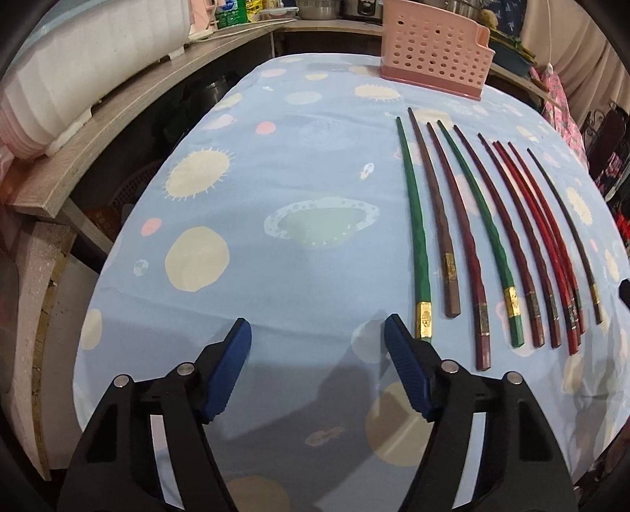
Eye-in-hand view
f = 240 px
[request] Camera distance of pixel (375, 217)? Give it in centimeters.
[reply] 15.5 centimeters
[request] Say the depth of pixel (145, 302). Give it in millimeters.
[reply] 129 millimeters
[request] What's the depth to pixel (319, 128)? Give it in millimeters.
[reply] 209 millimeters
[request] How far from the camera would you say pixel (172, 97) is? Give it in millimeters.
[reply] 457 millimeters
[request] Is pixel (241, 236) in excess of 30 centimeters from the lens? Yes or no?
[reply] no
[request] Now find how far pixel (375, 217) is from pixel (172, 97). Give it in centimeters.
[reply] 65.0 centimeters
